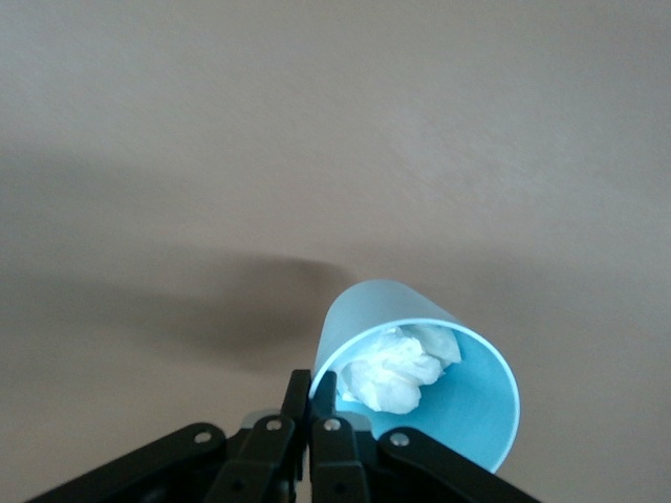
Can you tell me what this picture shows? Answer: A black robotic gripper is at the rim of a light blue cup with something white and crumpled inside, against a plain greyish-beige surface.
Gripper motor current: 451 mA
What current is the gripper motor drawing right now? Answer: 451 mA
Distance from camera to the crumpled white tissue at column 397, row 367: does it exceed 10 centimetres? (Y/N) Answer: Y
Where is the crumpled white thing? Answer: Inside the light blue cup
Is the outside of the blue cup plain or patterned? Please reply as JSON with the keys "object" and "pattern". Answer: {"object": "blue cup", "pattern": "plain"}
